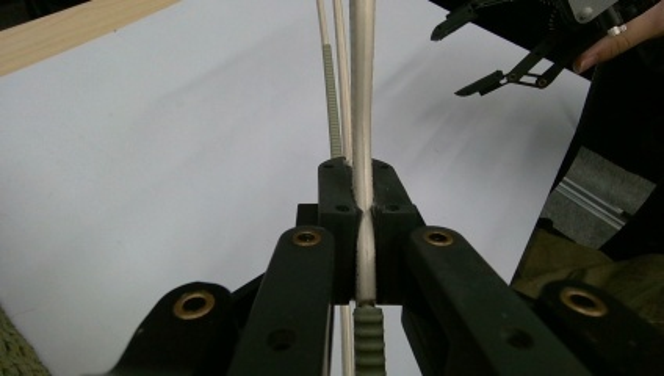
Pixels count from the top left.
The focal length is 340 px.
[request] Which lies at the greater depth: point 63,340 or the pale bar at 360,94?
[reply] Point 63,340.
